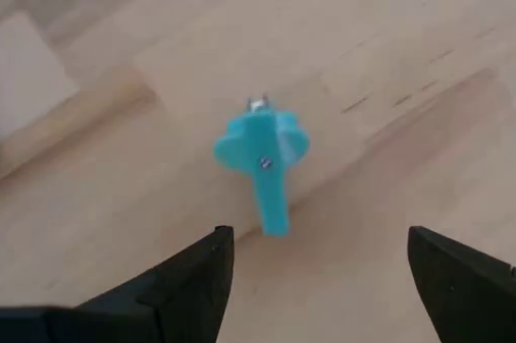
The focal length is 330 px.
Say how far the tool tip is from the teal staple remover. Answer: 3.9 cm
